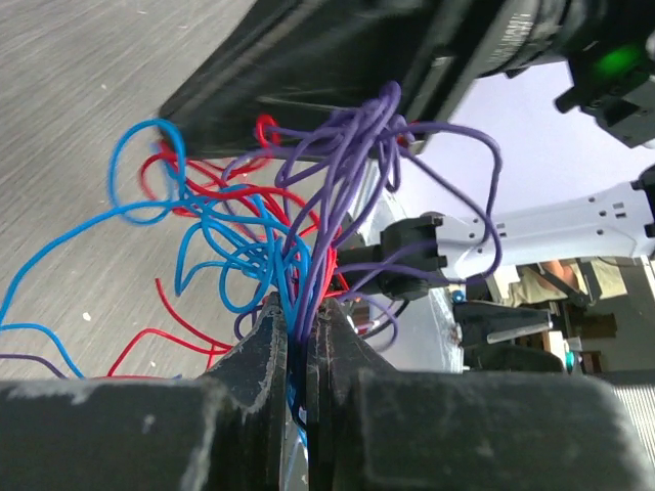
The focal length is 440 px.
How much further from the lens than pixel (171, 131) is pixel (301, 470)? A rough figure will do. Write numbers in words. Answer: twenty-nine centimetres
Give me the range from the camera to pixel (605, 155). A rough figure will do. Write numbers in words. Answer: seventy-one centimetres
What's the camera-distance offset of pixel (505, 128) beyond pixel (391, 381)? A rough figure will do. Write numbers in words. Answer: sixty-nine centimetres
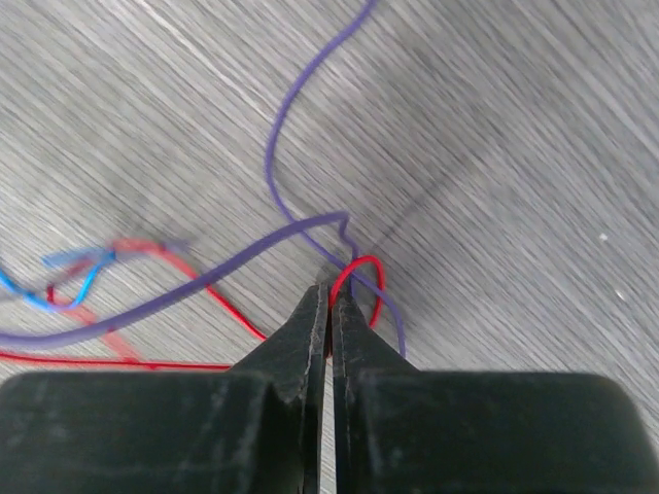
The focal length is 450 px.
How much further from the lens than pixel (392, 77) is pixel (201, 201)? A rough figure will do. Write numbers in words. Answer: two centimetres
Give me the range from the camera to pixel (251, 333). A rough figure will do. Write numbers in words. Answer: sixteen centimetres
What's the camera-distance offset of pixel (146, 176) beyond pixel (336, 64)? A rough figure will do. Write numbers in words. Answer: two centimetres
